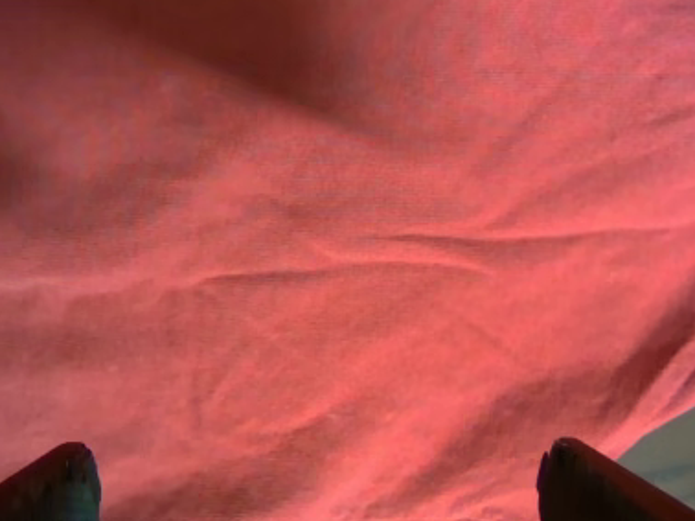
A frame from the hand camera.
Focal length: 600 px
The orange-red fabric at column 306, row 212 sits 8 cm from the gripper's fingertips.
